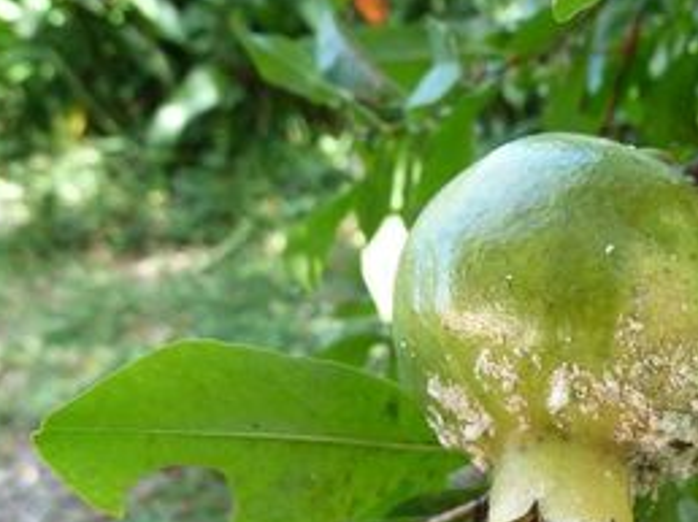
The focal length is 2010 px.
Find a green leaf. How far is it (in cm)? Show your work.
Pixel: (247, 434)
Opposite edges: (47, 423), (458, 461)
Size in the image = sqrt((458 - 47)^2 + (461 - 423)^2) = 413 px
Actual size: about 6.5 cm
Depth = focal length * actual size / size in the image = 2010 * 6.5 / 413 = 31.6 cm
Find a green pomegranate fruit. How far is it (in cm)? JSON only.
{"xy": [572, 363], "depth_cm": 27.7}
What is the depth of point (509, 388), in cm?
27.9
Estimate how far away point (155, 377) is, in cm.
30.9
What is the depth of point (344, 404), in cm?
32.5
